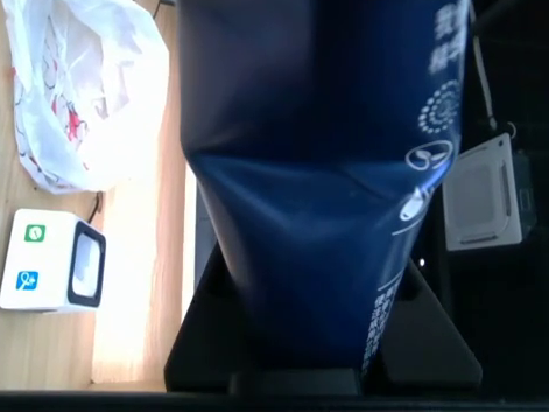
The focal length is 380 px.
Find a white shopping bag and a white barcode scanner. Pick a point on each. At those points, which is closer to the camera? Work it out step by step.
White shopping bag: at (75, 85), depth ≈ 54.7 cm
White barcode scanner: at (53, 264), depth ≈ 34.3 cm
Compare the depths: 34.3 < 54.7
Answer: white barcode scanner
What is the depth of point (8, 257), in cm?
33.3
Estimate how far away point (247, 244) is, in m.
0.057
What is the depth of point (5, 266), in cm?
35.2
